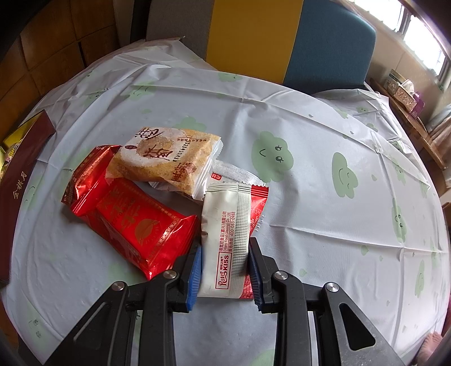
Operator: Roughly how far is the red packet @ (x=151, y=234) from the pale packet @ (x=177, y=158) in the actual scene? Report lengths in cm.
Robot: The segment joining the red packet @ (x=151, y=234) and the pale packet @ (x=177, y=158) has a length of 5.6 centimeters.
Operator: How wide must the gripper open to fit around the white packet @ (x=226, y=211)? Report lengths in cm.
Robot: A grasp on the white packet @ (x=226, y=211) requires a jaw opening of about 2.9 centimeters.
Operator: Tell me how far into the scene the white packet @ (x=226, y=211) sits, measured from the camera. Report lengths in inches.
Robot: The white packet @ (x=226, y=211) lies at roughly 4.3 inches from the camera.
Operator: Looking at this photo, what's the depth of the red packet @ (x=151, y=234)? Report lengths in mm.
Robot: The red packet @ (x=151, y=234) appears at a camera distance of 109 millimeters.
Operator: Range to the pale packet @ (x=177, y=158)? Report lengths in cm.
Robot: Looking through the camera, the pale packet @ (x=177, y=158) is about 11.8 centimeters away.
